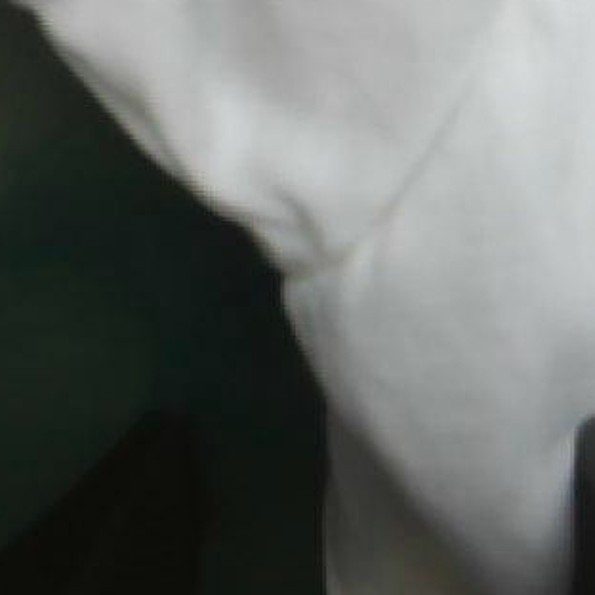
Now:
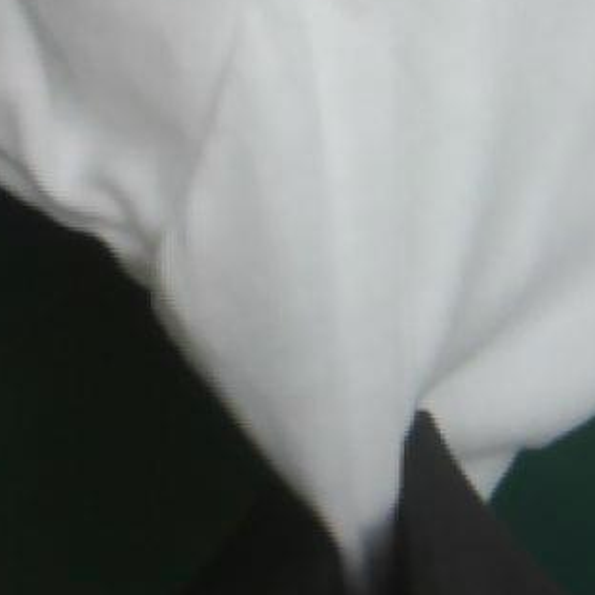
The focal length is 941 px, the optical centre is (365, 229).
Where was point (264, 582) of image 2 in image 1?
on the gripper
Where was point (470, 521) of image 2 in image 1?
on the gripper
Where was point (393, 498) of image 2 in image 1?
on the gripper
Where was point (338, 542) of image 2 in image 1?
on the gripper
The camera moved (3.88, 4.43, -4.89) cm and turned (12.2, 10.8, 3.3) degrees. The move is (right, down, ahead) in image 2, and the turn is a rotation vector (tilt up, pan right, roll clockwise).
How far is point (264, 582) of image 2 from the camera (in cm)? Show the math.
Same point in image 1: it moves with the camera, so can't triangulate
Depth by eye ~ 7.8 cm
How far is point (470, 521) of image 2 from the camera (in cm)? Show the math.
Same point in image 1: it moves with the camera, so can't triangulate
Depth by eye ~ 8.9 cm
